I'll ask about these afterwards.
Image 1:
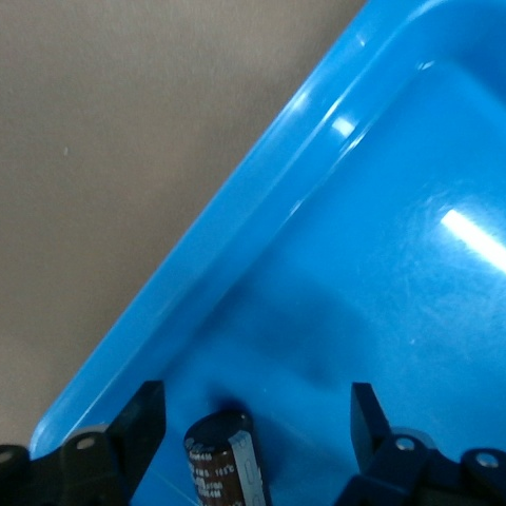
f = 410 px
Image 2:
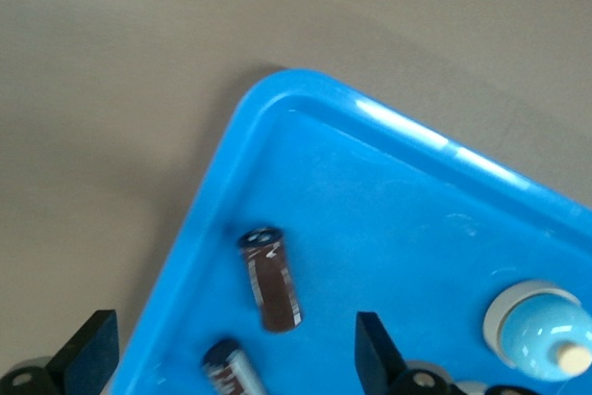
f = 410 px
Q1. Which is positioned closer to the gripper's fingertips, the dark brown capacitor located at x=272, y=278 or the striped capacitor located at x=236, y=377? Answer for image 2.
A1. dark brown capacitor

